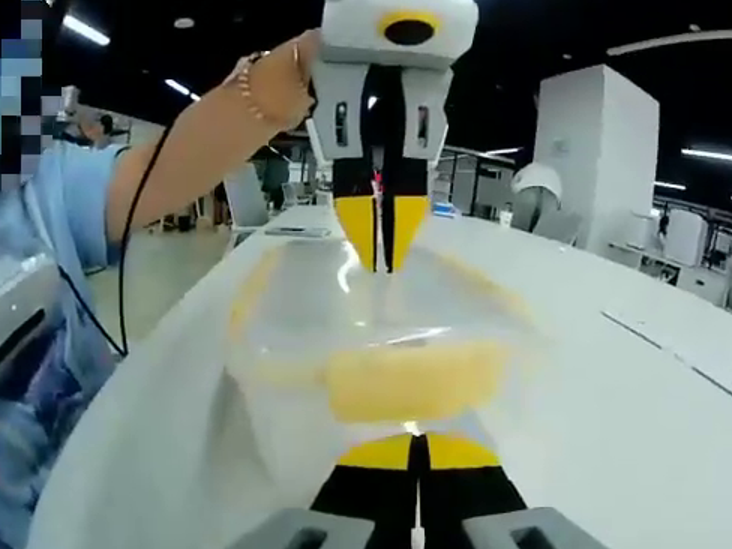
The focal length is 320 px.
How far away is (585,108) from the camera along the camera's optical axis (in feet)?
7.657

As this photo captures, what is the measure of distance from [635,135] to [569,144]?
0.801 metres

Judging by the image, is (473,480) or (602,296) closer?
(473,480)

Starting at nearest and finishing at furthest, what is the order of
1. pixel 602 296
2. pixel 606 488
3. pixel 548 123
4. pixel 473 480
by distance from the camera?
1. pixel 473 480
2. pixel 606 488
3. pixel 602 296
4. pixel 548 123

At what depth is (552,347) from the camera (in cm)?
27.8

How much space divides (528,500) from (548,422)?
73 mm

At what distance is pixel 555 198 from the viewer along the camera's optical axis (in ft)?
6.407

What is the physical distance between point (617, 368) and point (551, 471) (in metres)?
0.180

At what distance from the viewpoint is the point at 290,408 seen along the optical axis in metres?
0.185

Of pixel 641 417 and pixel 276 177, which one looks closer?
pixel 641 417

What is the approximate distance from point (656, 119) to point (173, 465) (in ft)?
14.250

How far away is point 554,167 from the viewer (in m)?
2.906

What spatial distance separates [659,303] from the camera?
0.461 m

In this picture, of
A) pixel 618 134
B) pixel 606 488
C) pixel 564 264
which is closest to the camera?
pixel 606 488

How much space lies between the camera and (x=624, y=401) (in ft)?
0.588

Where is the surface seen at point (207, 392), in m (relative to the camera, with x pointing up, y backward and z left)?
(-0.078, -0.190, 0.113)

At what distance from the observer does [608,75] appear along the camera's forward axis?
6.544 ft

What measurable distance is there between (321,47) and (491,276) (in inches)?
19.21

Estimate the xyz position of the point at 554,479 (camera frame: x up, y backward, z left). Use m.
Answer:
(-0.111, -0.122, -0.098)

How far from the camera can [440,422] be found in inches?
6.98

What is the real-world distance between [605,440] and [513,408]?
0.236 feet

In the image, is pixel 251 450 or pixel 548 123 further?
pixel 548 123

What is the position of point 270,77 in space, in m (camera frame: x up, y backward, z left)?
(0.152, -0.204, 0.080)
